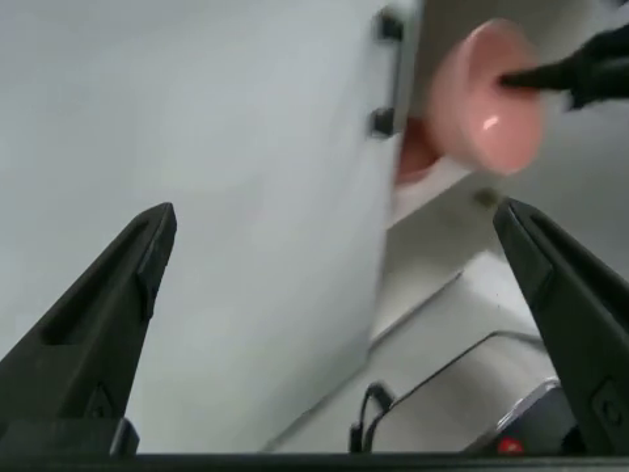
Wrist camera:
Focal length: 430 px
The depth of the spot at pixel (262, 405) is 50.6 cm.
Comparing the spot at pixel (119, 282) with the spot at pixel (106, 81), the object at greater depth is the spot at pixel (106, 81).
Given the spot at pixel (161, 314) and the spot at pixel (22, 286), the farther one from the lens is the spot at pixel (161, 314).
